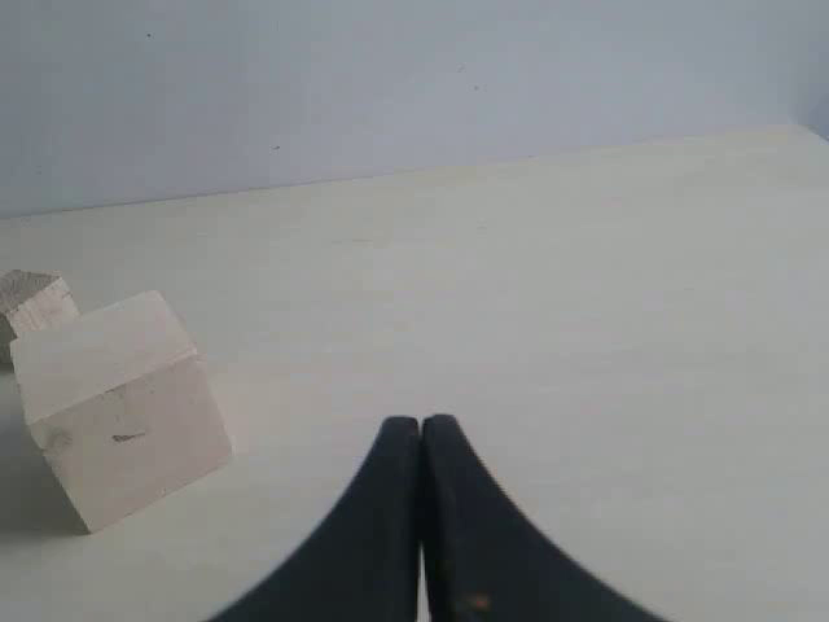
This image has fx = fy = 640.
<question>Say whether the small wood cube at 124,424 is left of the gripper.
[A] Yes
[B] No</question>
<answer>A</answer>
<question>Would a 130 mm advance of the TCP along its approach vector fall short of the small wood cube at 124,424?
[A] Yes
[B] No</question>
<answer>A</answer>
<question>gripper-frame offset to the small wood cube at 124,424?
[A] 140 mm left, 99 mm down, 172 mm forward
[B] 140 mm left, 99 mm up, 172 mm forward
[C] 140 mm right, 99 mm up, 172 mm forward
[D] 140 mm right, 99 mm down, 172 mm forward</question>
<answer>A</answer>
